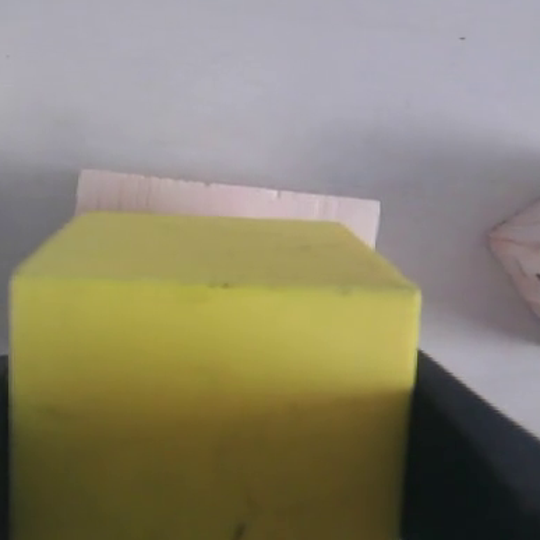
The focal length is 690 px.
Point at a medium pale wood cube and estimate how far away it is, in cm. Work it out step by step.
Pixel: (103, 190)
Opposite edges: (79, 189), (378, 223)
Span in pixels = sqrt((378 - 79)**2 + (223 - 189)**2) = 301 px
Real span ~ 7.8 cm
Depth = focal length * real span / span in pixels = 690 * 7.8 / 301 = 17.9 cm
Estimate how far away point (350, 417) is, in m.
0.10
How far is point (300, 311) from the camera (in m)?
0.09
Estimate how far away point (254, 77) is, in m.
0.26
